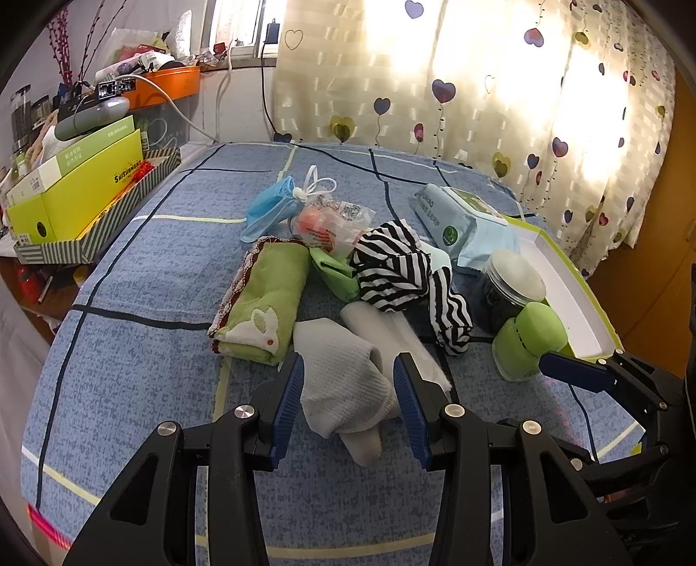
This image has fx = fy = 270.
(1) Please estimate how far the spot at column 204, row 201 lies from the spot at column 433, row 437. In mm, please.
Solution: 371 millimetres
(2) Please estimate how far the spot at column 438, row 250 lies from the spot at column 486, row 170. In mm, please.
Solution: 615 millimetres
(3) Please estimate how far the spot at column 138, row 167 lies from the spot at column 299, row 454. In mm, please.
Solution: 557 millimetres
